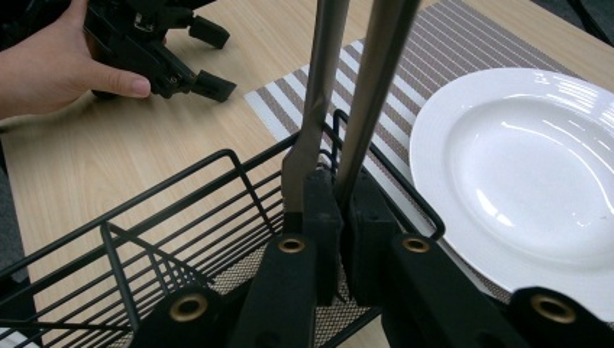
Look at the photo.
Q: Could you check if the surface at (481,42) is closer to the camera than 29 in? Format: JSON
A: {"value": true}
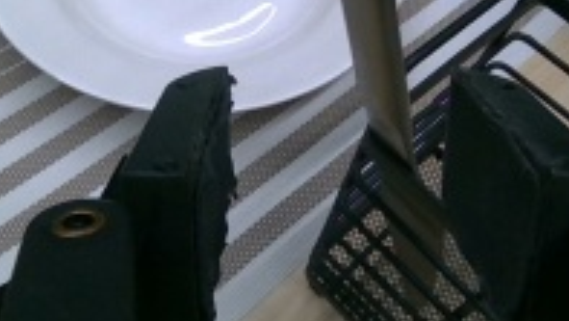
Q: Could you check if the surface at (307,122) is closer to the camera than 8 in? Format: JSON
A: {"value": false}
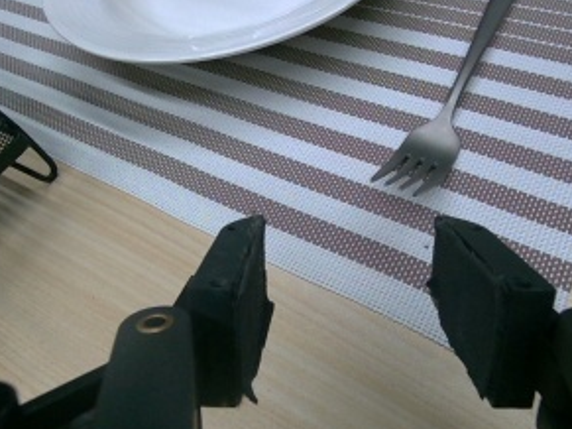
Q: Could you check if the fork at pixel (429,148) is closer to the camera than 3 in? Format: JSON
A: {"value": false}
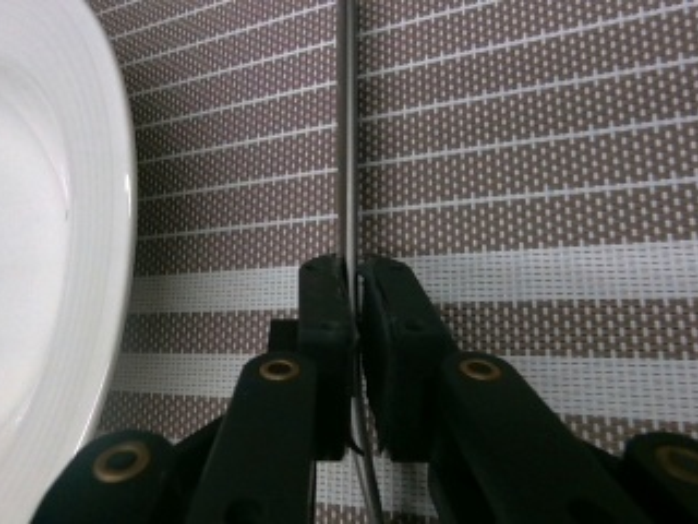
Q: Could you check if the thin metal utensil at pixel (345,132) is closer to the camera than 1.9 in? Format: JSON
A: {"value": false}
